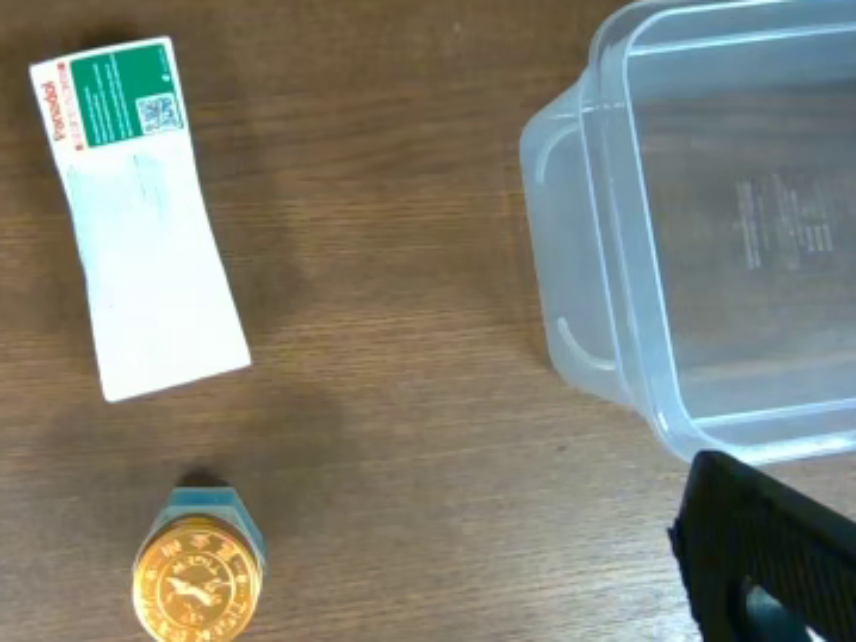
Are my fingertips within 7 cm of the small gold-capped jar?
Nope.
